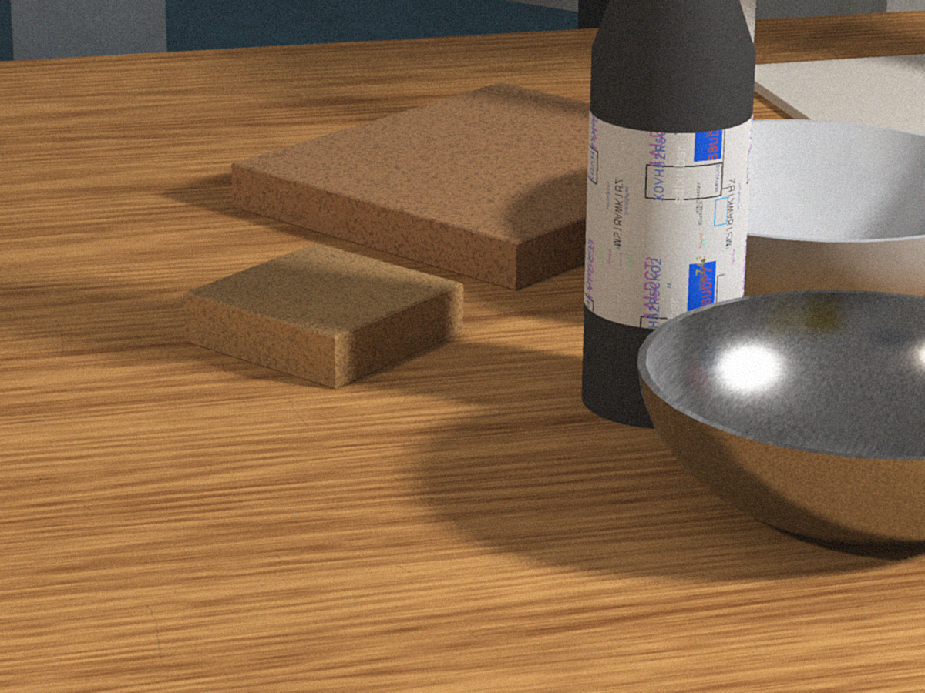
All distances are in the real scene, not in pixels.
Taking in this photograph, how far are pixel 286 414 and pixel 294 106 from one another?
0.428m

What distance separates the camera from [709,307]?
923 mm

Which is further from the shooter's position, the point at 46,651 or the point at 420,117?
the point at 420,117

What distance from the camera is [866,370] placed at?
3.081 ft

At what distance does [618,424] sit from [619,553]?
111 millimetres

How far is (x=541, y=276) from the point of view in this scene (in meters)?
1.097

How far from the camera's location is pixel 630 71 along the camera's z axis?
90.2 cm

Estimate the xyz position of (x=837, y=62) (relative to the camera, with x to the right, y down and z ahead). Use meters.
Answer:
(0.212, -0.160, 1.429)

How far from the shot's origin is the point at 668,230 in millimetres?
918

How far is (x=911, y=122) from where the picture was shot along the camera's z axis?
1.318 m

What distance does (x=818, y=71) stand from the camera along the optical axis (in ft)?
4.632

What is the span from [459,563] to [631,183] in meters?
0.164

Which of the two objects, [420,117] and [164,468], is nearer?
[164,468]

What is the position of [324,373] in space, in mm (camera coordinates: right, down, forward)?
(-53, 11, 980)

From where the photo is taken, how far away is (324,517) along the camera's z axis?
0.871 m

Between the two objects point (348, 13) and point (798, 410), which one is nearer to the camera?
point (798, 410)

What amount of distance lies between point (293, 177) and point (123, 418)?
0.240m
